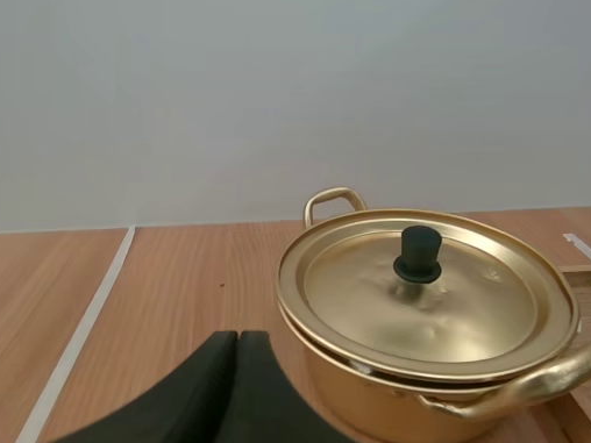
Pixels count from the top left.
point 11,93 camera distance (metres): 0.420
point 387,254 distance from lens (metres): 0.293
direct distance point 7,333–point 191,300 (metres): 0.142
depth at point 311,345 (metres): 0.232
